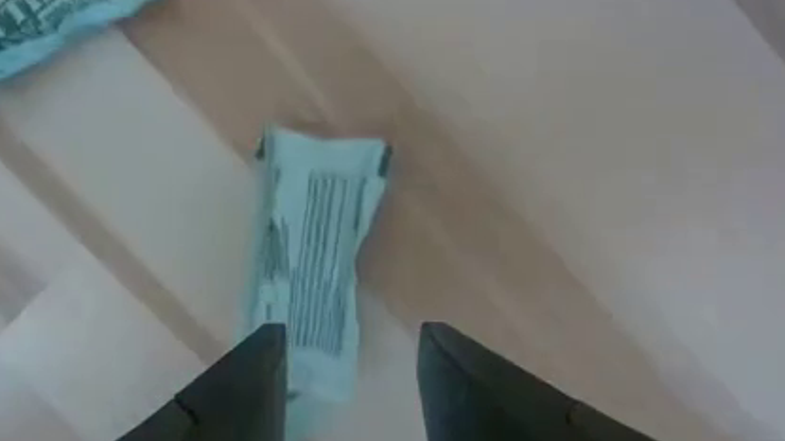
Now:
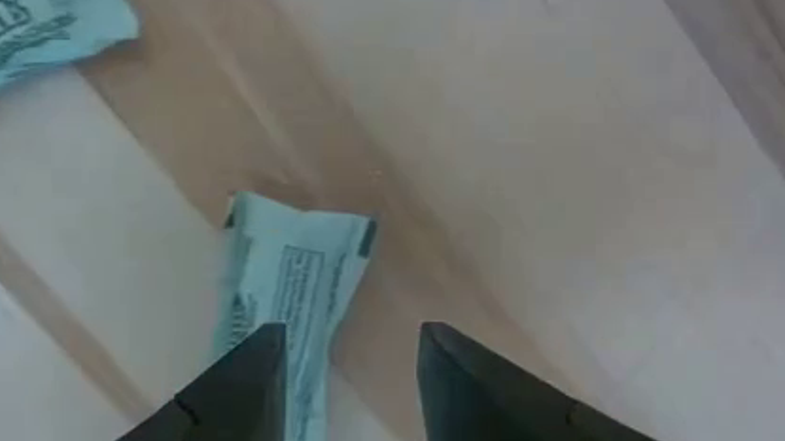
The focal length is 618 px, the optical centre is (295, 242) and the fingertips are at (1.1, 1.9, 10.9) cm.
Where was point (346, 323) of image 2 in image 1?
[371, 239]
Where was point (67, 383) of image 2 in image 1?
[131, 315]
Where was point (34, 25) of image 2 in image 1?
out of view
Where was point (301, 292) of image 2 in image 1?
[328, 213]
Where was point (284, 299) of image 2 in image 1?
[313, 221]
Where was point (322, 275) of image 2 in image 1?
[346, 196]
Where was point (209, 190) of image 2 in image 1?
[243, 129]
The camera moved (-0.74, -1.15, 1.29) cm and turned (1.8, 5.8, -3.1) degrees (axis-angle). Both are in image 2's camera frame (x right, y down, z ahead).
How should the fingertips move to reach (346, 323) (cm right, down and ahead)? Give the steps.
In image 1: (371, 239)
Lens distortion: small
With the camera's turn undone = (371, 239) rotated by (-1.8, -5.8, 3.1) degrees = (308, 261)
Disparity in y = 261 - 323 = -62 px
Pixels from centre = 261 - 242 = 19 px
Depth = (focal length * move down - pixels from centre * move ahead) / disparity = (618 * (-1.15) - 19 * 1.29) / (-62) = (-710.7 - 24.51) / (-62) = -735.21 / (-62) = 11.9 cm
Right of the camera = (x - centre x) * depth / focal length = (346 - 295) * 11.9 / 618 = 1.0 cm
Down from the camera = (y - centre y) * depth / focal length = (323 - 242) * 11.9 / 618 = 1.6 cm
From the fingertips = (right, down, depth) - fingertips = (1.0, 1.6, 11.9) - (1.1, 1.9, 10.9) = (-0.1, -0.3, 1.0) cm
Between the fingers? maybe
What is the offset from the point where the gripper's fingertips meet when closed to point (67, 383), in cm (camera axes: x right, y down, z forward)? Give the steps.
In image 1: (131, 315)
Lens distortion: small
With the camera's turn undone = (131, 315) rotated by (-1.8, -5.8, 3.1) degrees = (57, 326)
Disparity in y = 326 - 383 = -57 px
Pixels from centre = 326 - 242 = 84 px
Depth = (focal length * move down - pixels from centre * move ahead) / disparity = (618 * (-1.15) - 84 * 1.29) / (-57) = (-710.7 - 108.36) / (-57) = -819.06 / (-57) = 14.4 cm
Right of the camera = (x - centre x) * depth / focal length = (67 - 295) * 14.4 / 618 = -5.3 cm
Down from the camera = (y - centre y) * depth / focal length = (383 - 242) * 14.4 / 618 = 3.3 cm
From the fingertips = (right, down, depth) - fingertips = (-5.3, 3.3, 14.4) - (1.1, 1.9, 10.9) = (-6.4, 1.4, 3.5) cm
Between the fingers? no
